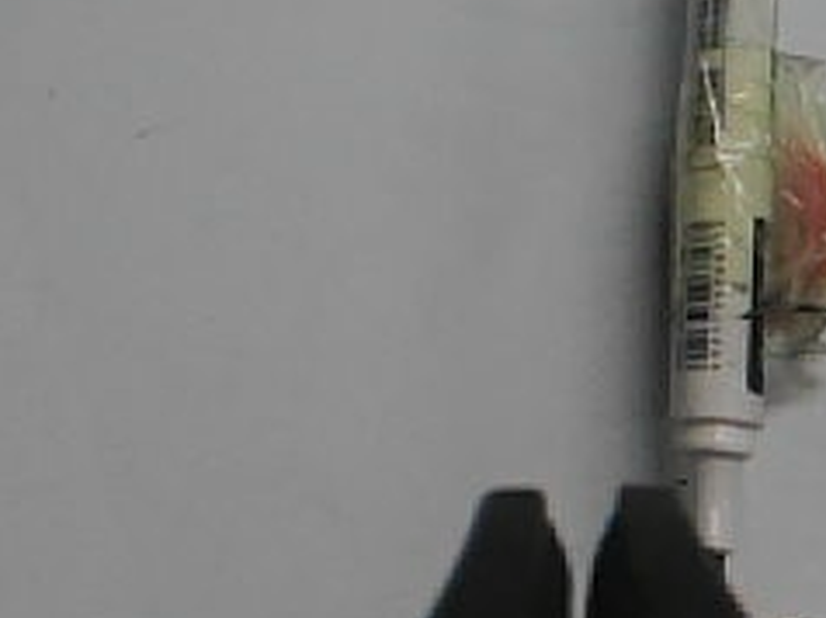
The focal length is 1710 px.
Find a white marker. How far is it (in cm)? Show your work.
Pixel: (727, 116)
Edge pixels: (674, 166), (772, 169)
Apparent span = sqrt((772 - 674)^2 + (169 - 166)^2) = 98 px
Physical span: about 1.6 cm
Distance from the camera = focal length * physical span / apparent span = 1710 * 1.6 / 98 = 27.9 cm
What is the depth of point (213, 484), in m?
0.282
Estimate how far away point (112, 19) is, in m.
0.307
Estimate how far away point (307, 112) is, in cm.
30.2
